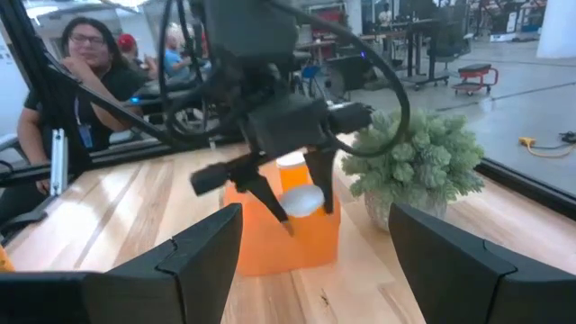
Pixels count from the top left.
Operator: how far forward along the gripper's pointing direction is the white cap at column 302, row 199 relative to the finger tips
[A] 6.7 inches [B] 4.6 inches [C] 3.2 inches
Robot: [A] 6.7 inches
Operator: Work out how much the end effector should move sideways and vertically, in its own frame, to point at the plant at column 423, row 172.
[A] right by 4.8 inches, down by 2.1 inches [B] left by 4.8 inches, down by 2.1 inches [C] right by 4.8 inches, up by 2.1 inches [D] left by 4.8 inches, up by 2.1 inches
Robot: [A] right by 4.8 inches, down by 2.1 inches
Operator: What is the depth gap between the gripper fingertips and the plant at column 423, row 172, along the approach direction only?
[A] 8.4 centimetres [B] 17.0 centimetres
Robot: [B] 17.0 centimetres
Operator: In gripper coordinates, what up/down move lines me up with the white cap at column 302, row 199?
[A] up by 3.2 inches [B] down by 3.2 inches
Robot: [B] down by 3.2 inches
